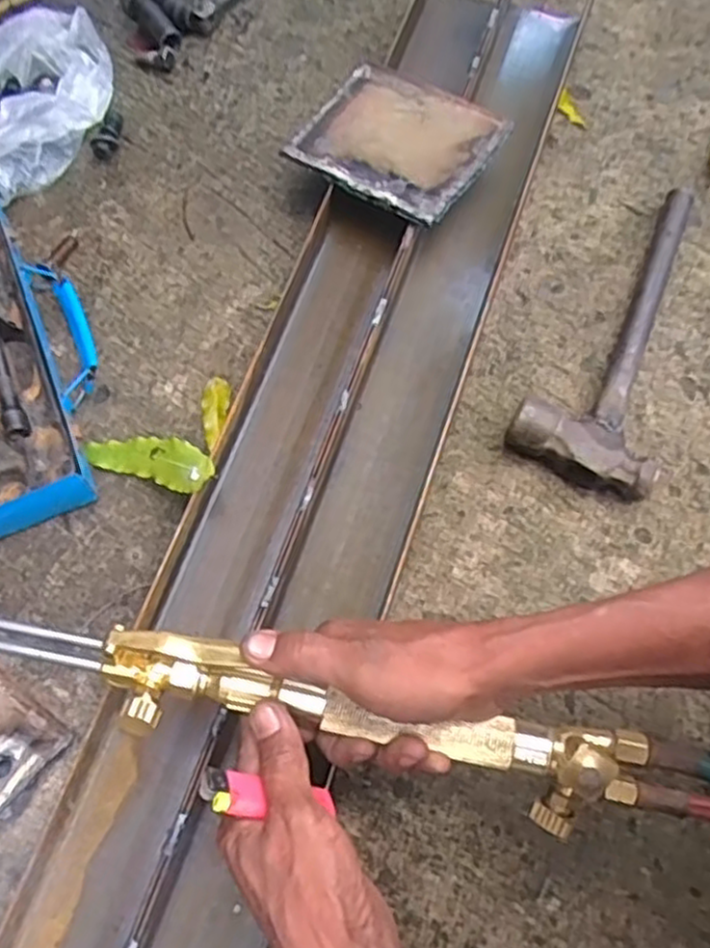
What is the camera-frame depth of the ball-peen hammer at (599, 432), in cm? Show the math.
Opposite edges: (692, 194), (547, 465)
Actual size parallel to the image plane ≈ 23.3 cm
Size in pixels = √((692 − 547)² + (465 − 194)²) = 307 px
Focal length ≈ 750 px
Depth = focal length × actual size ÷ size in pixels = 750 × 23.3 ÷ 307 = 56.9 cm
